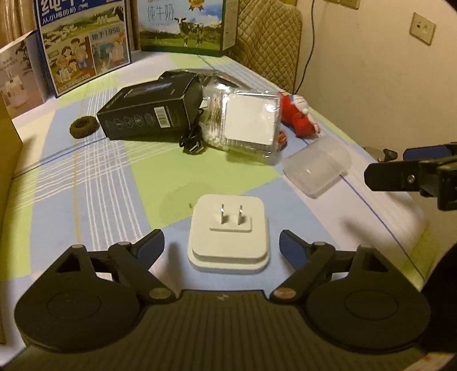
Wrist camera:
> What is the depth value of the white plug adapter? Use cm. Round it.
15
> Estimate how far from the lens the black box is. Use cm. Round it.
23
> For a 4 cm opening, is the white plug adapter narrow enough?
No.
